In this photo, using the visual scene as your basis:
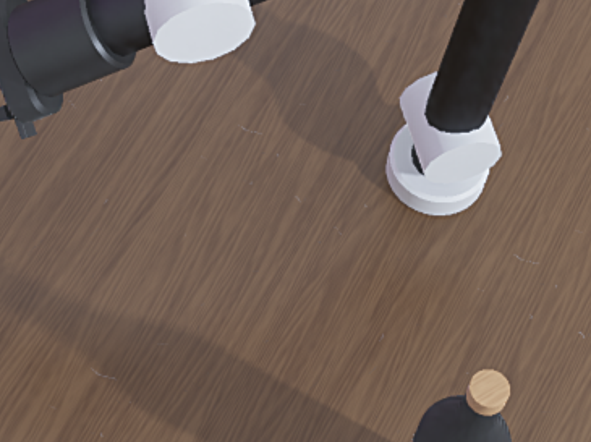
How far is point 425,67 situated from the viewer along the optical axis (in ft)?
5.690

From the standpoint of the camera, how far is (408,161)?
1.642 metres

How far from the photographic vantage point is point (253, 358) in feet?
5.163

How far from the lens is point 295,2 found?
1.759 meters

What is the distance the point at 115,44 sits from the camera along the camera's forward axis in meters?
1.214
